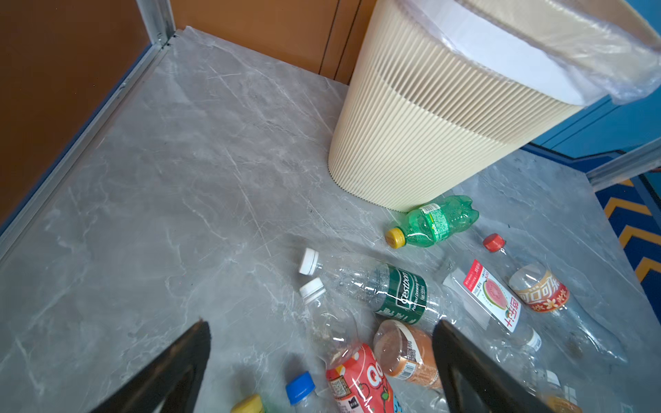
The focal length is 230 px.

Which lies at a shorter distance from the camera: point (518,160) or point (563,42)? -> point (563,42)
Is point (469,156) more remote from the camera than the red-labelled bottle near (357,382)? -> yep
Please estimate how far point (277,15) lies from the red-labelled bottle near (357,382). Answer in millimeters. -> 581 millimeters
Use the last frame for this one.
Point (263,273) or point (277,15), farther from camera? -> point (277,15)
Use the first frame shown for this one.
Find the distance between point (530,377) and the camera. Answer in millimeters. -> 363 millimeters
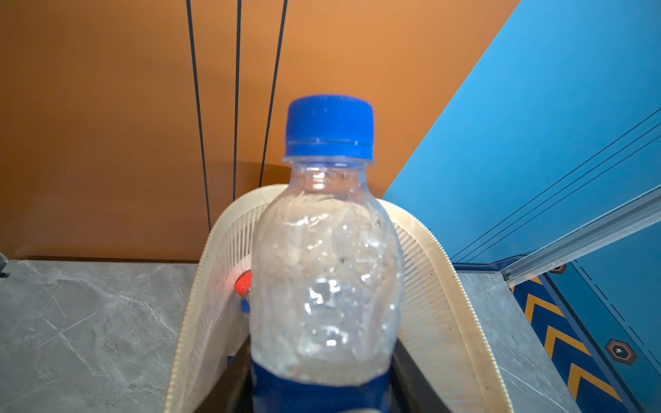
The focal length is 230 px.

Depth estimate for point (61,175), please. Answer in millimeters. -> 287 millimeters
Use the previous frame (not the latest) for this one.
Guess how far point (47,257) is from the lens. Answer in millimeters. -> 265 millimeters
